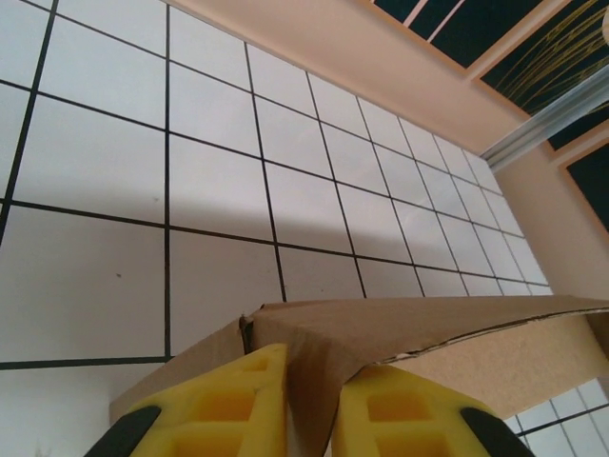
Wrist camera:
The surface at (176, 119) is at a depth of 352 mm.
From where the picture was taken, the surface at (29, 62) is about 290 mm away.
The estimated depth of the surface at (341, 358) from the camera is 78 mm.
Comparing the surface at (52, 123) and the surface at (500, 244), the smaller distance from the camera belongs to the surface at (52, 123).
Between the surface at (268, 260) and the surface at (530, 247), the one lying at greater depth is the surface at (530, 247).
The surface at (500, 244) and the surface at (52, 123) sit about 656 mm from each other.
